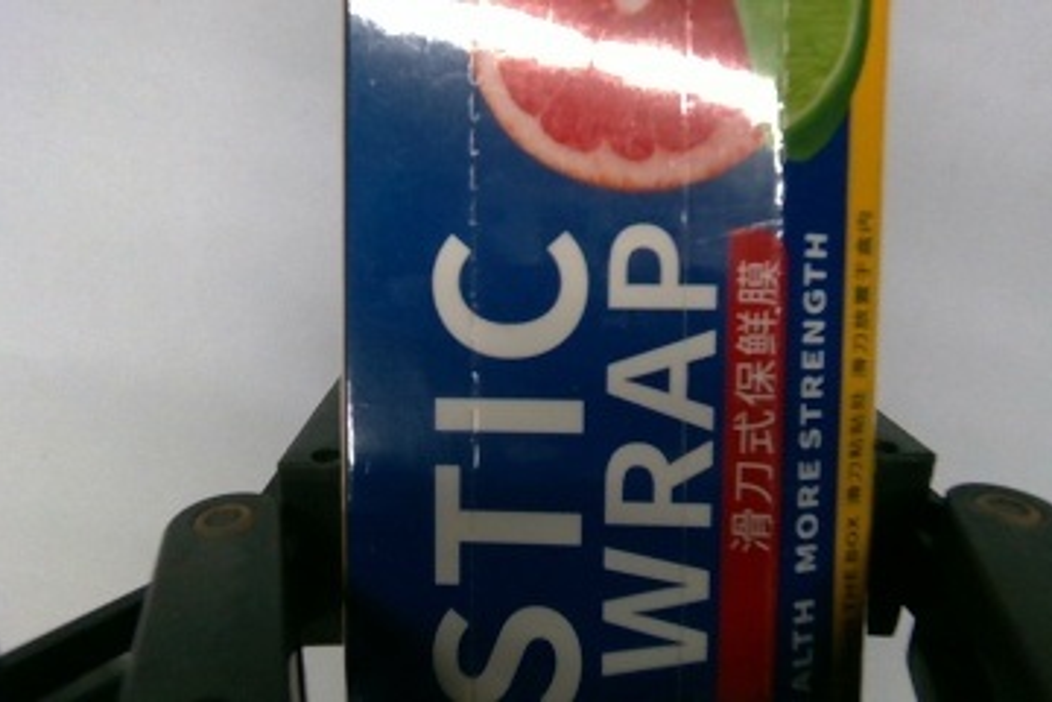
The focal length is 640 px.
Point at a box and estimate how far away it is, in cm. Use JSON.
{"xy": [615, 150], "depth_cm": 5.3}
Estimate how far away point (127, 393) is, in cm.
11.4
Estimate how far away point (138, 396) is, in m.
0.115
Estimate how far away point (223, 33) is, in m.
0.112
